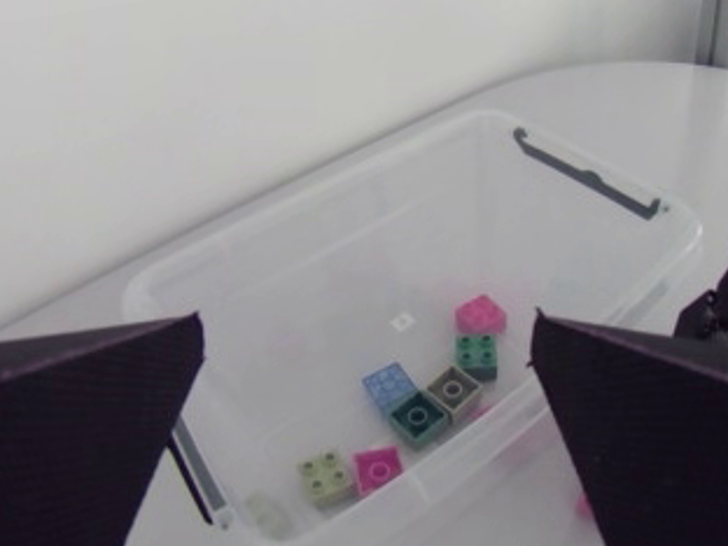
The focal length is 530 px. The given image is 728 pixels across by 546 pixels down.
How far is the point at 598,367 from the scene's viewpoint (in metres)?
0.083

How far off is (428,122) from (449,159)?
0.372 m

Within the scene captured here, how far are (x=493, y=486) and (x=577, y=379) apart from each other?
0.291 m

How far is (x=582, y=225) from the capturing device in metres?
0.333

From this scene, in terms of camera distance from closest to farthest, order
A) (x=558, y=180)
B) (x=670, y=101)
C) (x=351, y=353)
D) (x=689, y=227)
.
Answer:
(x=689, y=227), (x=558, y=180), (x=351, y=353), (x=670, y=101)

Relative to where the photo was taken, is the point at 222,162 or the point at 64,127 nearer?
the point at 64,127

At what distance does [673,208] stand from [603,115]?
46.5 cm

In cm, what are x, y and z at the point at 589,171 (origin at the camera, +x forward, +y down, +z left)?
(31.2, -6.1, -14.4)

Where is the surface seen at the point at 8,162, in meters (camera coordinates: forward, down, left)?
(0.437, -0.097, 0.358)

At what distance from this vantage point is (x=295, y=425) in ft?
1.318

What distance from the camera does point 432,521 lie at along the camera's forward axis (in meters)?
0.332

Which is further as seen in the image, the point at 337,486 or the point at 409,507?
the point at 337,486

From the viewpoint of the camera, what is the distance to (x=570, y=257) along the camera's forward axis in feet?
1.167

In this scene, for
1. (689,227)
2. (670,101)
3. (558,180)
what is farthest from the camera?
(670,101)

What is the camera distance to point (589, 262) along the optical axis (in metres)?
0.343

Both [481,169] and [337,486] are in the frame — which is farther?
[481,169]

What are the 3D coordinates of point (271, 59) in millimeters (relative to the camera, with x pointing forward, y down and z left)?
(550, -236, 104)

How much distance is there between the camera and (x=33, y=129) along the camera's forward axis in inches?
17.20

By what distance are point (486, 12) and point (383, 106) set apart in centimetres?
21.9

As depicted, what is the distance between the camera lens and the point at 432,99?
0.721 meters

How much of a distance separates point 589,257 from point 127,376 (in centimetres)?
32.7

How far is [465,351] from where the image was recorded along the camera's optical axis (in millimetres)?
402

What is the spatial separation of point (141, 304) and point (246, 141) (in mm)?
363
